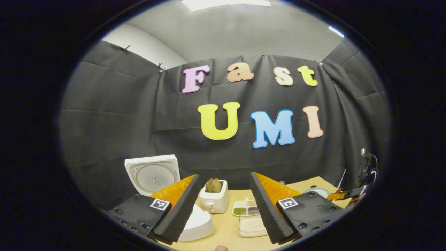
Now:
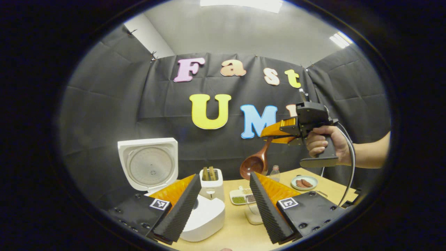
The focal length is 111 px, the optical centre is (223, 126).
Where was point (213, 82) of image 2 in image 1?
[220, 90]
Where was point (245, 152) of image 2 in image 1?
[257, 162]
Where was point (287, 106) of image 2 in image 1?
[304, 109]
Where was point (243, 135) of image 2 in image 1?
[255, 144]
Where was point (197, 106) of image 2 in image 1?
[205, 117]
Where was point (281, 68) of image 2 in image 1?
[293, 65]
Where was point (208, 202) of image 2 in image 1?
[201, 215]
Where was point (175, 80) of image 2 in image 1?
[182, 91]
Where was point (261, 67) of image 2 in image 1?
[270, 67]
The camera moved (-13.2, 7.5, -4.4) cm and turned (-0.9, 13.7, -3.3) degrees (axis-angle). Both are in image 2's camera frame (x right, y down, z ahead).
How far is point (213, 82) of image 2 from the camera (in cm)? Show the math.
Same point in image 1: (220, 90)
Lens distortion: too large to triangulate
Depth by eye ≈ 94.3 cm
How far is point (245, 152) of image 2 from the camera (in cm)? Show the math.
Same point in image 1: (257, 162)
Lens distortion: too large to triangulate
Depth by eye ≈ 92.2 cm
